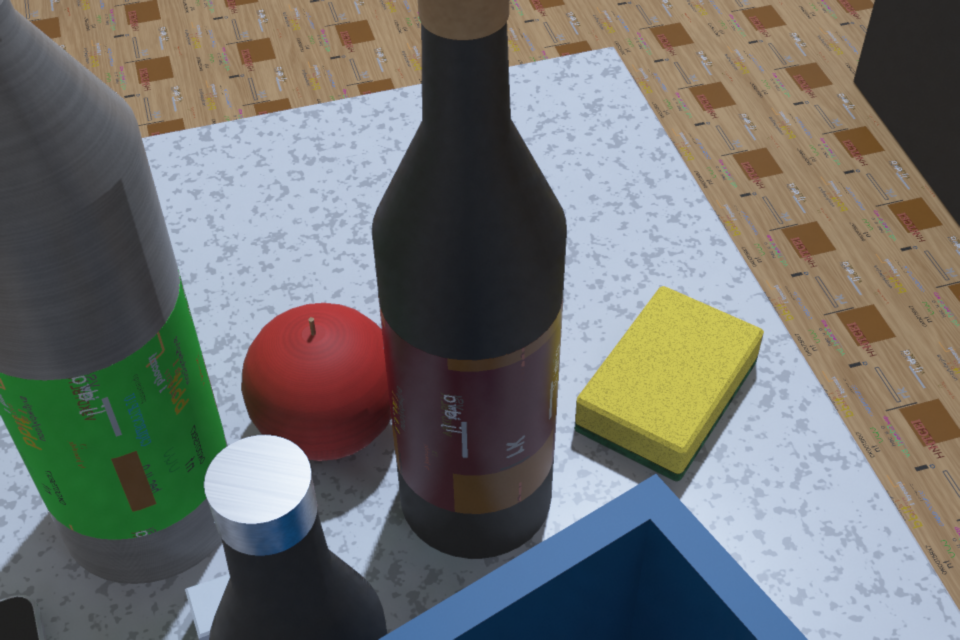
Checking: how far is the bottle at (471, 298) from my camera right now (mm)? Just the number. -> 459
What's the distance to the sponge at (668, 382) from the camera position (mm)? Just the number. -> 633
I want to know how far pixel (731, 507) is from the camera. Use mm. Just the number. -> 616
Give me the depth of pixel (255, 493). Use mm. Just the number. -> 349
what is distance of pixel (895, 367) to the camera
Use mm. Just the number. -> 1443
